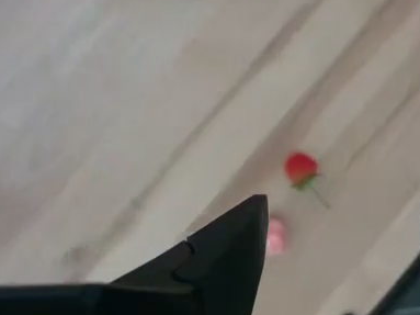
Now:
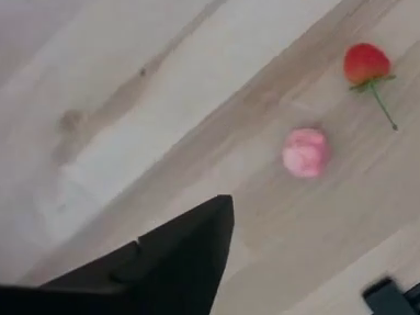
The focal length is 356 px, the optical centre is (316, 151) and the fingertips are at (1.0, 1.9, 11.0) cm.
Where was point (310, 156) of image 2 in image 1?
[275, 240]
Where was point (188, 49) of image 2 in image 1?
[173, 175]
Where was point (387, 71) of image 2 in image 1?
[315, 170]
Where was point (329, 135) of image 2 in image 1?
[285, 219]
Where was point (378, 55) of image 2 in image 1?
[308, 160]
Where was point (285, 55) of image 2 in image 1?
[244, 168]
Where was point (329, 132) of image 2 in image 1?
[284, 218]
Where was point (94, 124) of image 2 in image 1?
[98, 251]
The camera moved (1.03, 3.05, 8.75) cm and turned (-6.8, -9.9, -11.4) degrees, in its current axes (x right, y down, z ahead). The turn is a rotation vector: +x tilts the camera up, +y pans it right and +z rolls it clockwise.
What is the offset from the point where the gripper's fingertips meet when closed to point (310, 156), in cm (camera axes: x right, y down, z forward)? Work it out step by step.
Match in image 1: (275, 240)
Lens distortion: small
Without the rotation = (275, 240) rotated by (6.8, 9.9, 11.4) degrees = (324, 192)
Parallax in y = 192 − 156 = 36 px
Pixels from centre = 192 − 151 = 41 px
Depth = (focal length × move down − pixels from centre × move ahead) ÷ parallax = (356 × 3.05 − 41 × 8.75) ÷ 36 = (1085.8 − 358.75) ÷ 36 = 727.05 ÷ 36 = 20.2 cm
Right of the camera = (x − centre x) × depth ÷ focal length = (310 − 316) × 20.2 ÷ 356 = -0.3 cm
Down from the camera = (y − centre y) × depth ÷ focal length = (156 − 151) × 20.2 ÷ 356 = 0.3 cm
From the fingertips = (right, down, depth) − fingertips = (-0.3, 0.3, 20.2) − (1.0, 1.9, 11.0) = (-1.3, -1.6, 9.2) cm
Would the fingertips close on that exact spot? no
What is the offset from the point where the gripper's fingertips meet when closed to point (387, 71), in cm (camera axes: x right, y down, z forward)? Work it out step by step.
Match in image 1: (315, 170)
Lens distortion: small
Without the rotation = (315, 170) rotated by (6.8, 9.9, 11.4) degrees = (377, 133)
Parallax in y = 133 − 71 = 62 px
Pixels from centre = 133 − 151 = -18 px
Depth = (focal length × move down − pixels from centre × move ahead) ÷ parallax = (356 × 3.05 − (-18) × 8.75) ÷ 62 = (1085.8 − (-157.5)) ÷ 62 = 1243.3 ÷ 62 = 20.1 cm
Right of the camera = (x − centre x) × depth ÷ focal length = (387 − 316) × 20.1 ÷ 356 = 4.0 cm
Down from the camera = (y − centre y) × depth ÷ focal length = (71 − 151) × 20.1 ÷ 356 = -4.5 cm
From the fingertips = (right, down, depth) − fingertips = (4.0, -4.5, 20.1) − (1.0, 1.9, 11.0) = (3.0, -6.4, 9.1) cm
Would the fingertips close on that exact spot? no
